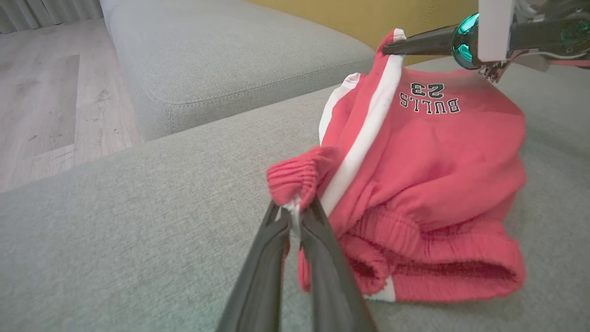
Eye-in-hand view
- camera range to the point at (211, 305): 112 millimetres
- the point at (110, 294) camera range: 115 millimetres
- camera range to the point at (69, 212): 155 millimetres
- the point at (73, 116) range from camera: 917 millimetres
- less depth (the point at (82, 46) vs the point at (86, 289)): the point at (86, 289)
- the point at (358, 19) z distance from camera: 622 millimetres
